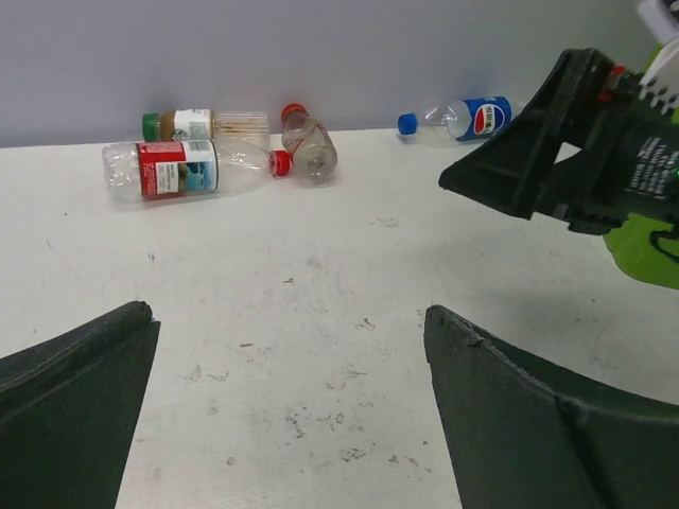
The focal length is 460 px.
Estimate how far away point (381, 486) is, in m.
0.369
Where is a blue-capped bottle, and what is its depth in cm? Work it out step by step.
Pixel: (463, 121)
Edge pixels: (457, 101), (465, 141)
Size in the image = √((465 − 457)² + (141 − 101)²) = 41 px
Physical size ≈ 6.1 cm
Distance from the camera = focal length × physical size ÷ size in the image = 460 × 6.1 ÷ 41 = 68.4 cm
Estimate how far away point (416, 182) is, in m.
0.638
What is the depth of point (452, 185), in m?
0.340
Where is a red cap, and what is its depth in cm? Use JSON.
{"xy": [278, 163], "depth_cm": 60.1}
